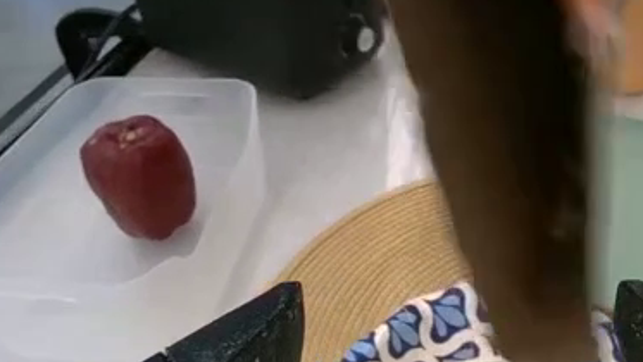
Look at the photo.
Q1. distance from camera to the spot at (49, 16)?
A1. Maybe 3003mm.

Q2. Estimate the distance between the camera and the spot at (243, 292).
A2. About 381mm from the camera.

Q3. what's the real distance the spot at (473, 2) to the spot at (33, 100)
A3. I get 2561mm.

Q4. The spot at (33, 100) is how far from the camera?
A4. Roughly 2375mm from the viewpoint.

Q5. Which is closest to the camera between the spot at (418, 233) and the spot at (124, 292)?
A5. Looks like the spot at (124, 292).

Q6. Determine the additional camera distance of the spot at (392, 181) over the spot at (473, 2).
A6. 360mm.

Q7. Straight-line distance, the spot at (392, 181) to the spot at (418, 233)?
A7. I get 66mm.

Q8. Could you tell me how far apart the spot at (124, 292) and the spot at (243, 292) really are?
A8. My estimate is 99mm.

